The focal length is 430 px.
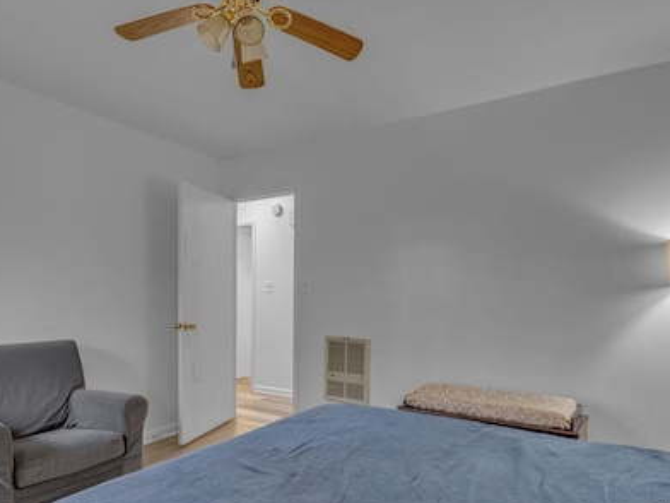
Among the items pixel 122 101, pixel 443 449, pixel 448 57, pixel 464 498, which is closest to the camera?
pixel 464 498

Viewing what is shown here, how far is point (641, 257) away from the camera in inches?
97.2

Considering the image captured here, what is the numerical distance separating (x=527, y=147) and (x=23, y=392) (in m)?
3.42

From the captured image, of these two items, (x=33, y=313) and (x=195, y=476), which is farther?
(x=33, y=313)

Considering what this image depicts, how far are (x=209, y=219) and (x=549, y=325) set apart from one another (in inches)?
112

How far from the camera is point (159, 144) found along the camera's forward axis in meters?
3.81

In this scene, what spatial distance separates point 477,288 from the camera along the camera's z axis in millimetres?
2968

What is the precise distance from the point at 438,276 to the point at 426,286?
12cm

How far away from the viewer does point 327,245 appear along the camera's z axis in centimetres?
362

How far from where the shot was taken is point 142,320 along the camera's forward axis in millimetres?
3545

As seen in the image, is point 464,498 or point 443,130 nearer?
point 464,498

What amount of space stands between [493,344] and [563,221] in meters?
0.91

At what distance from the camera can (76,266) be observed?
314cm

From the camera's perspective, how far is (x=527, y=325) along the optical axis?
9.09 feet

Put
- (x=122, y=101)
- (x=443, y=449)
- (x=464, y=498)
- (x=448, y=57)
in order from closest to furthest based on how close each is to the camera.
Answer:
(x=464, y=498) → (x=443, y=449) → (x=448, y=57) → (x=122, y=101)

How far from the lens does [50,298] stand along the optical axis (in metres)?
2.98

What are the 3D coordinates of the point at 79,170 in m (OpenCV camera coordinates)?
(-1.85, -0.57, 3.24)

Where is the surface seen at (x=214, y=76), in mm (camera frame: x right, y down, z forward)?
(-722, -1038, 2730)

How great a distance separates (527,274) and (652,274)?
2.19 feet

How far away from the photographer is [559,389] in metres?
2.61

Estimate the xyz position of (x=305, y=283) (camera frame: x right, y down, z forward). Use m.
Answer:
(-0.25, 0.29, 3.71)

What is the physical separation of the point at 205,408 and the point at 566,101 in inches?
139
